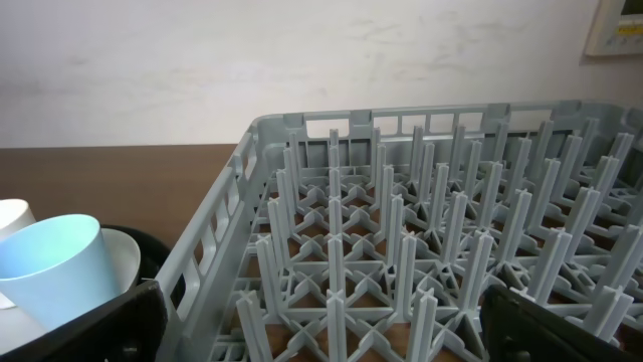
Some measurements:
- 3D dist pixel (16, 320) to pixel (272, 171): 31.4 centimeters
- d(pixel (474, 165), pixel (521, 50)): 27.2 centimeters
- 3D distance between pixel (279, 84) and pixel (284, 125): 15.4 centimeters
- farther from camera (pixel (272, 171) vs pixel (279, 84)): pixel (279, 84)
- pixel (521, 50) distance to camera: 52.2 centimeters
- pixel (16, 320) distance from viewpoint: 30.1 centimeters
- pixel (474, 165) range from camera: 39.0 centimeters
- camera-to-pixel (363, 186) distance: 44.6 centimeters
